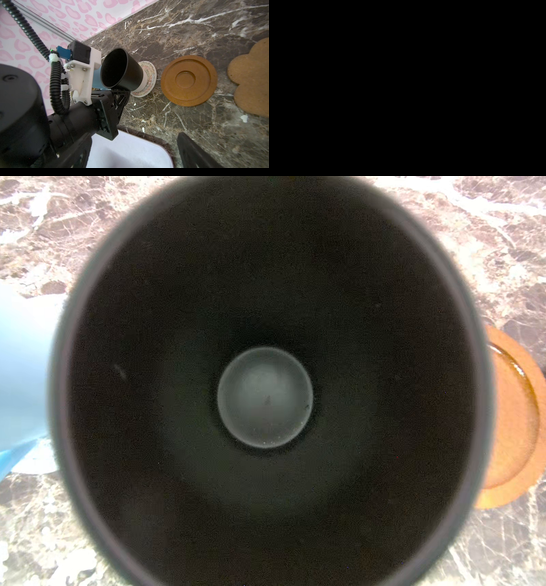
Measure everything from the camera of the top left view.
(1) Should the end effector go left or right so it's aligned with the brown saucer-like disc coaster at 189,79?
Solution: Right
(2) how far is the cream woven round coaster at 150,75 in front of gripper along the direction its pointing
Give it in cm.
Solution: Around 18.4 cm
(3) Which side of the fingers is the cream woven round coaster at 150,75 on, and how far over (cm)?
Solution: Right 5.1 cm
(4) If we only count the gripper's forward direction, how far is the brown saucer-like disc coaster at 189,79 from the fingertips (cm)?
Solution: Around 12.5 cm
